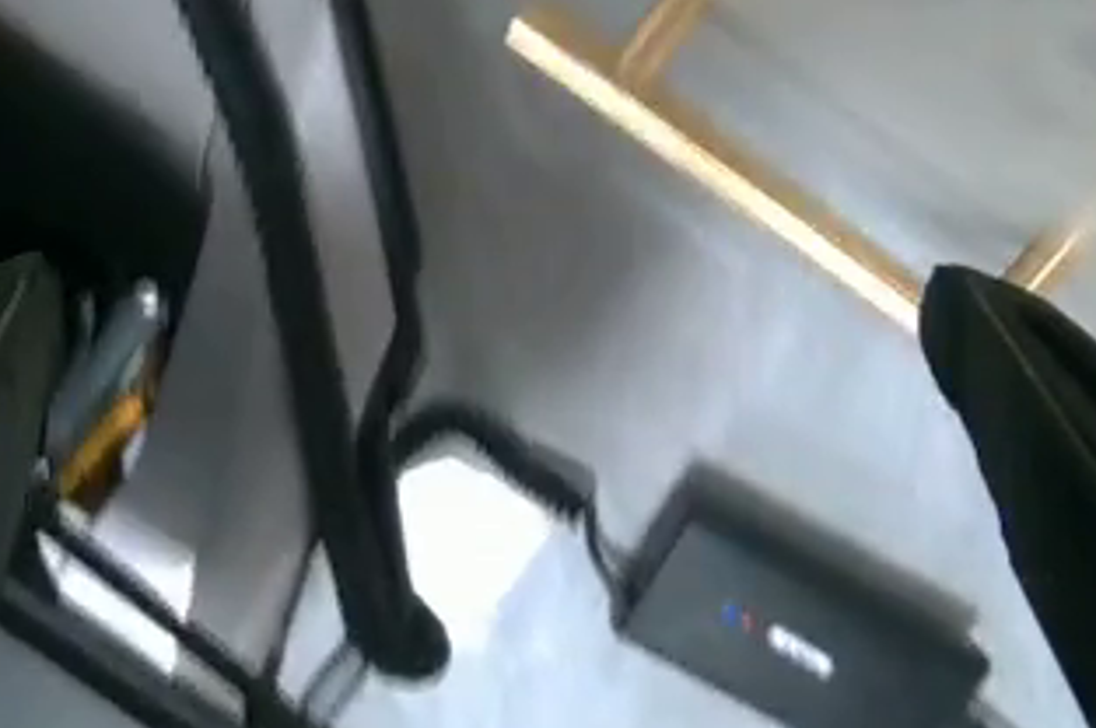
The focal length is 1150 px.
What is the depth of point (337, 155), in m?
0.49
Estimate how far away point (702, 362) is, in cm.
74.0
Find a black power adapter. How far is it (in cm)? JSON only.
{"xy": [765, 607], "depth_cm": 73.1}
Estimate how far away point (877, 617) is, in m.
0.73
